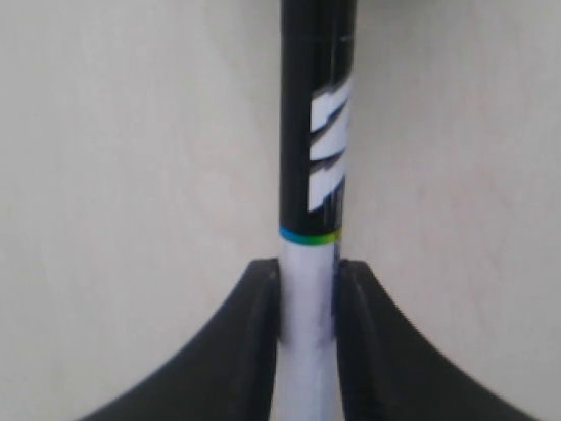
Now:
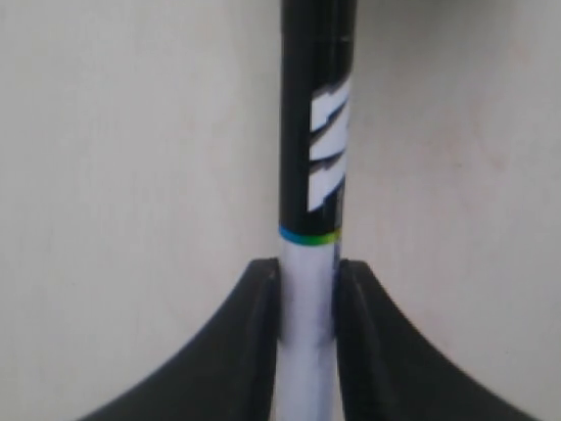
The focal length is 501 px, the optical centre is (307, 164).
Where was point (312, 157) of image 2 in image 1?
moved
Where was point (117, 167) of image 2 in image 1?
[105, 44]
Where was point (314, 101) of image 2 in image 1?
moved
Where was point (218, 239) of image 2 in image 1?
[232, 114]
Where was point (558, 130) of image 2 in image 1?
out of view
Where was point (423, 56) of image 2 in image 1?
out of view
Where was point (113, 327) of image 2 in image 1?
[137, 237]
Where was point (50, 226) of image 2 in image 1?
[48, 130]
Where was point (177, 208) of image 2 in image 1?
[181, 84]
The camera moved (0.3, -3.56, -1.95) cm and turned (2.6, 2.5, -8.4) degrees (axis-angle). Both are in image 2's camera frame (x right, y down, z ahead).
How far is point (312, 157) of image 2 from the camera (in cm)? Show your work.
Match in image 1: it moved, so can't triangulate
Estimated depth ≈ 9.4 cm
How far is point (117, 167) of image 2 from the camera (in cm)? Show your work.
Match in image 1: (105, 44)
Lens distortion: small
Corrected for the turn = (105, 44) rotated by (-2.6, -2.5, 8.4) degrees = (100, 36)
Disparity in y = 36 - 167 = -131 px
Pixels from centre = 36 - 164 = -128 px
Depth = (focal length · move down - pixels from centre · move ahead) / disparity = (501 · (-3.56) - (-128) · (-1.95)) / (-131) = (-1783.56 - 249.6) / (-131) = -2033.16 / (-131) = 15.5 cm
